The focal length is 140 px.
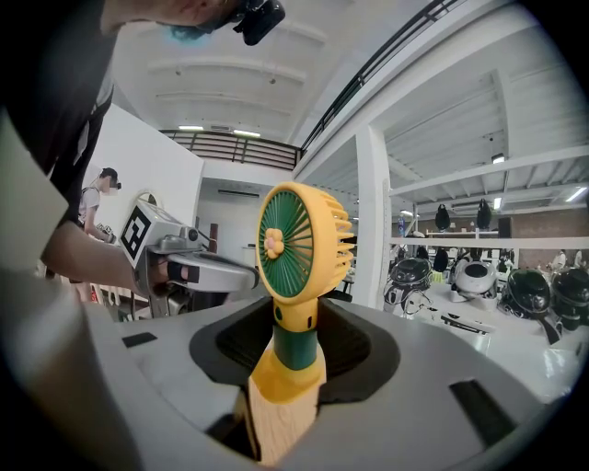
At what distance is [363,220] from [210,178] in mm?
3330

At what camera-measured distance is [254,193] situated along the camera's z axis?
3928 millimetres

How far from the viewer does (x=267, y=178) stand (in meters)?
3.26

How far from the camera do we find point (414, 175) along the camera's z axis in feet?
7.32

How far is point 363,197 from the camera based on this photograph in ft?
4.10

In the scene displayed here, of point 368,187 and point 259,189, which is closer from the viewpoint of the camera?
point 368,187

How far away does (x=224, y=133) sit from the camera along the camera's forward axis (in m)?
3.03

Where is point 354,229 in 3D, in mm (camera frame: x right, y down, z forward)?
(2650, -112, 5866)

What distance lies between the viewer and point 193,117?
166.05 inches

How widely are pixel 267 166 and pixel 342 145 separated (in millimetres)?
2211

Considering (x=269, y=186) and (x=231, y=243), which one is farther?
(x=231, y=243)

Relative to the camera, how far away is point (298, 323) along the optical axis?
84mm

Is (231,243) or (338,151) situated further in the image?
(231,243)

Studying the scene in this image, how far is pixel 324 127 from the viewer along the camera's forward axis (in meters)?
2.45

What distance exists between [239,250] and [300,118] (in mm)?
4463

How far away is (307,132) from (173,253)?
18.468ft

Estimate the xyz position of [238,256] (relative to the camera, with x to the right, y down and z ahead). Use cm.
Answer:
(-168.4, 73.5, 407.8)

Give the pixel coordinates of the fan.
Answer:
(298, 245)
